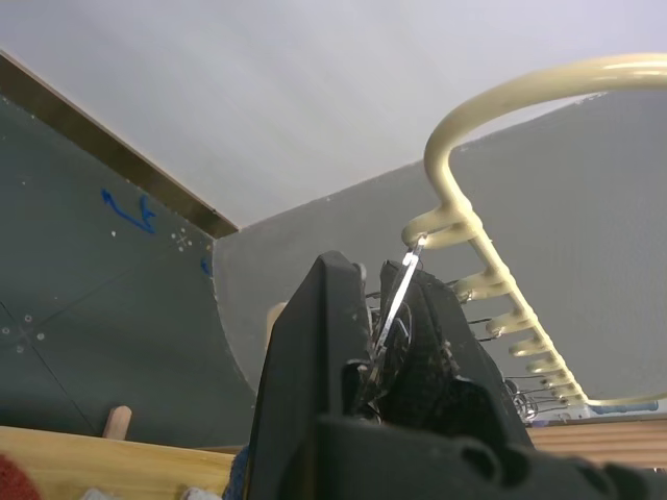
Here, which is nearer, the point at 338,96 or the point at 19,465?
the point at 19,465

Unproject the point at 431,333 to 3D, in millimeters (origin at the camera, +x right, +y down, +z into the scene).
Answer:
(17, 14, 70)

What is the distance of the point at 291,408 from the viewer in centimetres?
6.5

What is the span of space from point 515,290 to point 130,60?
0.814 meters

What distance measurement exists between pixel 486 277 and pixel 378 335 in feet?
0.168

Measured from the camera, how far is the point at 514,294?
123 millimetres

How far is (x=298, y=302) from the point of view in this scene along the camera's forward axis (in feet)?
0.251

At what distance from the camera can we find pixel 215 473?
1.209ft

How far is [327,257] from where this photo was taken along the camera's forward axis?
8.3cm

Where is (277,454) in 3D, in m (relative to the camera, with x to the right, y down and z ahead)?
(-0.009, 0.032, 0.064)

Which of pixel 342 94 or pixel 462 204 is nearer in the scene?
pixel 462 204

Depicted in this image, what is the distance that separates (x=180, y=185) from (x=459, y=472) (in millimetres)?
1016

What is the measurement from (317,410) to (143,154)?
38.02 inches

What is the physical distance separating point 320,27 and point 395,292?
689 mm

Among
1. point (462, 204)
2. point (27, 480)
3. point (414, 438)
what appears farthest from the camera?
point (27, 480)

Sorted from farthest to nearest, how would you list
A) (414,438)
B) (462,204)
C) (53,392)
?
(53,392)
(462,204)
(414,438)

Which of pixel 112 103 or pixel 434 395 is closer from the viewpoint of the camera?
pixel 434 395

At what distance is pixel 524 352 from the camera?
0.473ft

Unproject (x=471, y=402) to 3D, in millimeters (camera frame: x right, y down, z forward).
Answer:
(22, 24, 64)

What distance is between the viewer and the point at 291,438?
0.063m

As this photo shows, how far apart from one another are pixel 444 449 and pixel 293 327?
1.24 inches

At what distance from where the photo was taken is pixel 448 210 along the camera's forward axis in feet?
0.304

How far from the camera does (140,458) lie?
0.332 m
